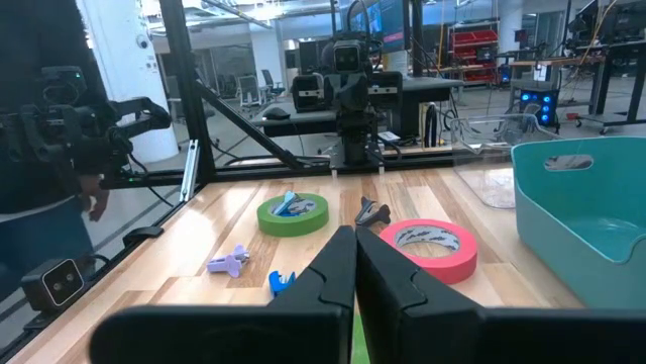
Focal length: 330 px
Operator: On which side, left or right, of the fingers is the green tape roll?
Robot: left
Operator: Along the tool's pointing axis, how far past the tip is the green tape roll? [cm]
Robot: about 35.3 centimetres
